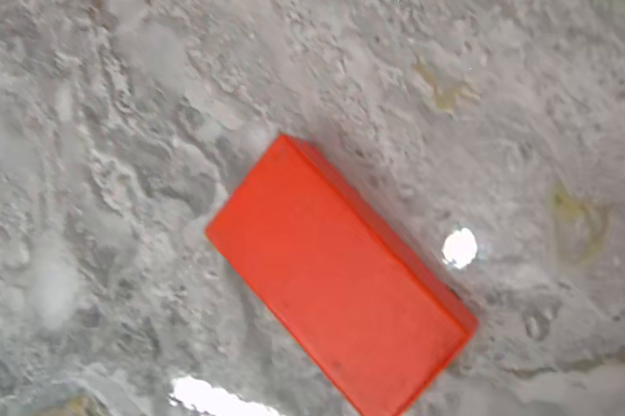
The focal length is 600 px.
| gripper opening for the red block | 1.2 in |
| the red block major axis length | 2.3 in |
